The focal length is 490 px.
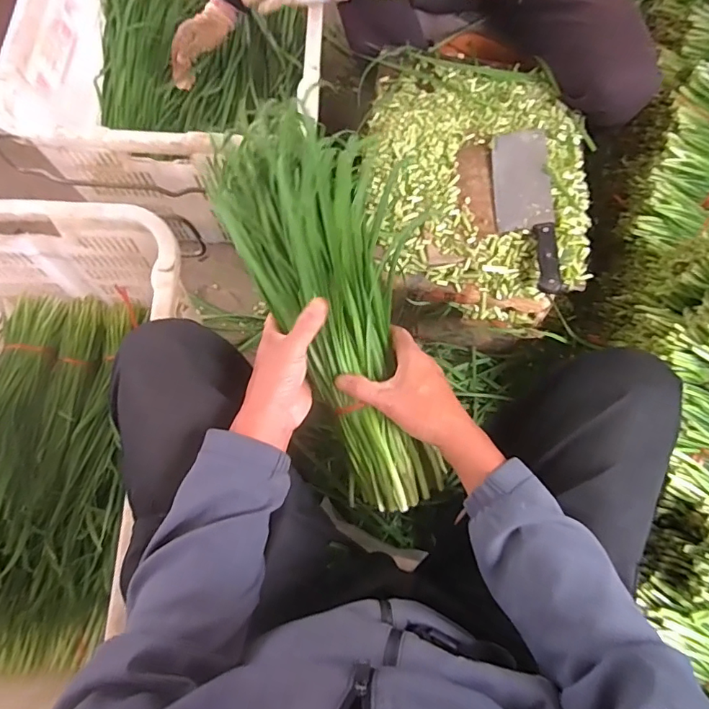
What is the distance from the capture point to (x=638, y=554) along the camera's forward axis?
0.495 metres

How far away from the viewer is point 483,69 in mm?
898

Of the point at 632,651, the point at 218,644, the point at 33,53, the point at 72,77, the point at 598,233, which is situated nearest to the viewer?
the point at 632,651

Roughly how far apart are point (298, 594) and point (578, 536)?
0.274m

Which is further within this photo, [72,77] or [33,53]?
[72,77]

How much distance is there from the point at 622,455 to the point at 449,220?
1.426 ft

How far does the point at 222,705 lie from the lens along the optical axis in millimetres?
287

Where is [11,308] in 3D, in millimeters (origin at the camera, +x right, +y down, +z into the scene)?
(-634, -86, 911)

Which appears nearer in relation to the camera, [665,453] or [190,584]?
[190,584]

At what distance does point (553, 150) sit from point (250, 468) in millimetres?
719

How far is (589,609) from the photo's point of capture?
386 millimetres

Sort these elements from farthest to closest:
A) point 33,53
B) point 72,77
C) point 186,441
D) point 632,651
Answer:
point 72,77
point 33,53
point 186,441
point 632,651

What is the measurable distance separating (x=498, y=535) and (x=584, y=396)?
18.7 centimetres

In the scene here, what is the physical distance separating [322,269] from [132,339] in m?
0.212

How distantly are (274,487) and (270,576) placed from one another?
0.093 m

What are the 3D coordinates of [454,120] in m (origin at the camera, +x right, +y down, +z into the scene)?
(0.169, -0.397, 0.838)

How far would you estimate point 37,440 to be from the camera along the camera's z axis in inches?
30.72

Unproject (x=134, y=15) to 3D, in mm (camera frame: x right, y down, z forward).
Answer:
(-450, -693, 1009)

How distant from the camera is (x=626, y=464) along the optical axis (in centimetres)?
49.0

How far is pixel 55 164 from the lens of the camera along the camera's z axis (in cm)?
79.2

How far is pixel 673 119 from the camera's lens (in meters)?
0.910

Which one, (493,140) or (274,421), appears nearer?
(274,421)

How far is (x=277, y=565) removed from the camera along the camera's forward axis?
496 millimetres
